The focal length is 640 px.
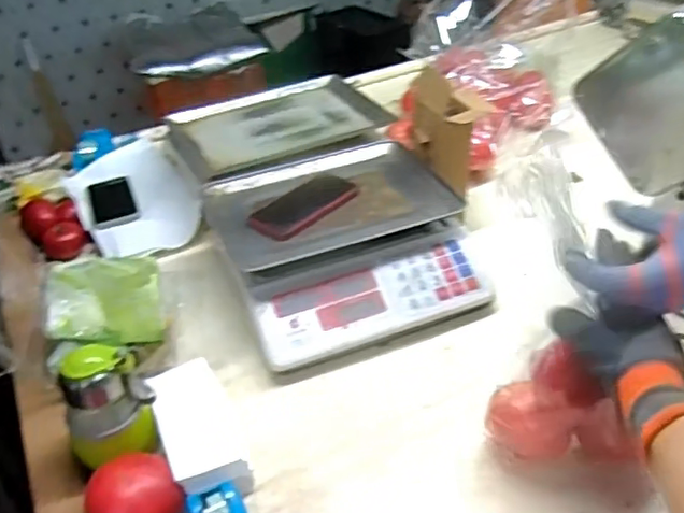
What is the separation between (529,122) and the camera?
1.217m

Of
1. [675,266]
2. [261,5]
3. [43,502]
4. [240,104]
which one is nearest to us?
[675,266]

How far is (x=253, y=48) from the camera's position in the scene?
239.6 cm

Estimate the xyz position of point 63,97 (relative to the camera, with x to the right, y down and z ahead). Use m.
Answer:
(-1.123, -0.644, 2.605)

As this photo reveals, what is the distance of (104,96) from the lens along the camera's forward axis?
8.713 ft

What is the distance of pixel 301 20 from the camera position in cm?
281.0

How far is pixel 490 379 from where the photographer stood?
0.753 m

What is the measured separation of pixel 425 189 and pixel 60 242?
0.570 meters

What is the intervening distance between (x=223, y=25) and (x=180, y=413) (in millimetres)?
2062

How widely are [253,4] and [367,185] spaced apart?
207.7cm

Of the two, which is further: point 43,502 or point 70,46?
point 70,46

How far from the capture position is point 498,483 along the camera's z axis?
66.0 cm

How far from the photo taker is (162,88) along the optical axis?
2.332 meters

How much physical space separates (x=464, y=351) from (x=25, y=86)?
7.757ft

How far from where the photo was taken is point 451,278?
85.2cm

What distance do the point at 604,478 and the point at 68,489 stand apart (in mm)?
543

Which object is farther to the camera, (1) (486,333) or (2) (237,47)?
(2) (237,47)

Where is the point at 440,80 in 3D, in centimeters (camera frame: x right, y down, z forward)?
(13.5, -24.1, 87.5)

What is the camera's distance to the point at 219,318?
92.0cm

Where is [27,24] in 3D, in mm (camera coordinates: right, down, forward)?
(-1189, -879, 2435)

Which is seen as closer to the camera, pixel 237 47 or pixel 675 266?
pixel 675 266

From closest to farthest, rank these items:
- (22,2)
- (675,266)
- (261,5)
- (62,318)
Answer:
1. (675,266)
2. (62,318)
3. (22,2)
4. (261,5)

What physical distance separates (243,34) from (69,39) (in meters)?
0.676
